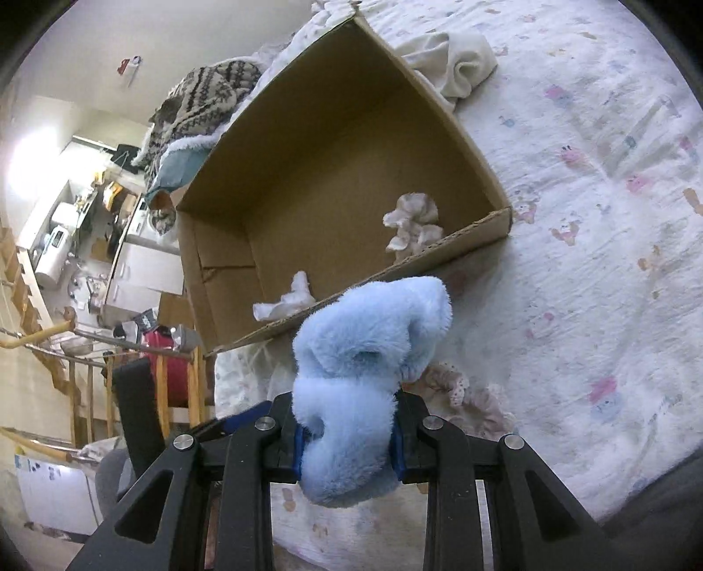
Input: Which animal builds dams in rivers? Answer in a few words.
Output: The beaver
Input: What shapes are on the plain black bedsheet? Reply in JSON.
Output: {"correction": "The sheet is not plain black; it is white with small pastel prints."}
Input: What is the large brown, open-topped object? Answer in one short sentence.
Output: It is a cardboard box.
Input: In terms of depth, which comes first from the camera: the spot at (412, 219) or the open cardboard box at (334, 175)?
Output: the spot at (412, 219)
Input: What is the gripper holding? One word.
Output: Plush
